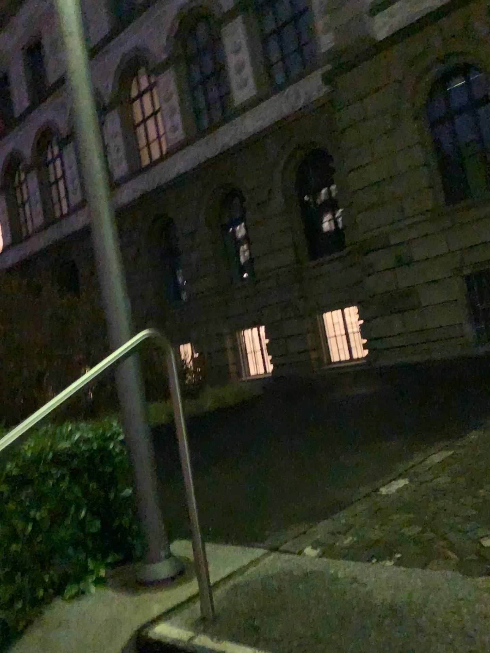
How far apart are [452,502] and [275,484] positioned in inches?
53.1

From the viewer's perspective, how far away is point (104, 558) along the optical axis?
8.10 ft

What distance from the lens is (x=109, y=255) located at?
7.69 feet

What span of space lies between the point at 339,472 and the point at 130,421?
1.77 m

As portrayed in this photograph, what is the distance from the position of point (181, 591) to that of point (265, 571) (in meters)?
0.33

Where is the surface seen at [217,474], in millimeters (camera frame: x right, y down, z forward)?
(-214, 1233, 4320)

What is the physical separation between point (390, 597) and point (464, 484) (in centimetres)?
115

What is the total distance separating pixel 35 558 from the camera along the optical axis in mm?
2246

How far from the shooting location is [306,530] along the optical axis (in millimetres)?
2533

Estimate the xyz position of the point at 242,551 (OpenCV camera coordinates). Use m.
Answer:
(-0.01, 1.03, 2.41)

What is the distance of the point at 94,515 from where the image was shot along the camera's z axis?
248 centimetres

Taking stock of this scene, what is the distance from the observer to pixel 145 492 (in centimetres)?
234

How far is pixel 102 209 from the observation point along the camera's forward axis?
2318mm

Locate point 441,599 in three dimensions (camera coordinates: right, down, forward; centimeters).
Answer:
(61, 86, 167)

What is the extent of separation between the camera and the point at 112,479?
2578mm

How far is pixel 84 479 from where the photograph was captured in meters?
2.51
